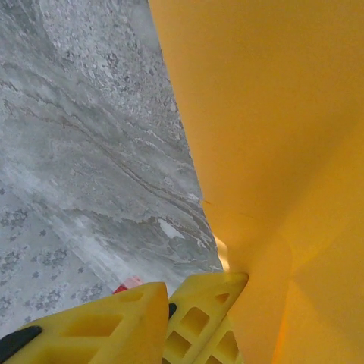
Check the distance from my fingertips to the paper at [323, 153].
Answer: 5.2 centimeters.
